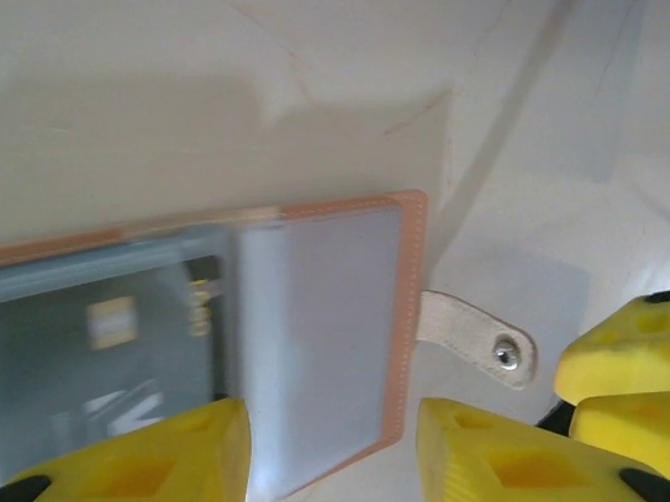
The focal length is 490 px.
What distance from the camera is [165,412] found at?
0.403ft

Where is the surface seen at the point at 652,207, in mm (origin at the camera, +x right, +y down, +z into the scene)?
(247, -34, 379)

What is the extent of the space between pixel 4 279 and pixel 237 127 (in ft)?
0.21

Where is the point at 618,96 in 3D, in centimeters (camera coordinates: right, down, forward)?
(16.3, -8.9, 27.8)

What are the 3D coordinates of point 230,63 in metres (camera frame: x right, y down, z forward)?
(-0.026, -0.047, 0.119)

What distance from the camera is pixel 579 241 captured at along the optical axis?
11.83 inches

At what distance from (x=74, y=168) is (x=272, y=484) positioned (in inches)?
4.58

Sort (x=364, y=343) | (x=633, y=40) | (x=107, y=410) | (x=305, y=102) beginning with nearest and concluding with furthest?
(x=107, y=410) → (x=305, y=102) → (x=364, y=343) → (x=633, y=40)

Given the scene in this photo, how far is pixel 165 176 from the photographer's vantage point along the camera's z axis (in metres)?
0.12

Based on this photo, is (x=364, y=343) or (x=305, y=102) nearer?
(x=305, y=102)

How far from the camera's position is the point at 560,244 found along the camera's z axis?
0.930 feet

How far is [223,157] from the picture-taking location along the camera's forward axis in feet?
0.41

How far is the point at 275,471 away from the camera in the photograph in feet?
0.52

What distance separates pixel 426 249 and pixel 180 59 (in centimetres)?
12.0

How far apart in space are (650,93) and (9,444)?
37.0 cm

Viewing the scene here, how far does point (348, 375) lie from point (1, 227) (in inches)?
4.55

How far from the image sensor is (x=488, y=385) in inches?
10.66

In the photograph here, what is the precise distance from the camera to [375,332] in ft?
0.58

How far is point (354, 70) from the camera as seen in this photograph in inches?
5.74

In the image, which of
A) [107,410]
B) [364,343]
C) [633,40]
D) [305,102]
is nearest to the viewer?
[107,410]

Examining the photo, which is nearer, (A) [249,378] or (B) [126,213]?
(B) [126,213]
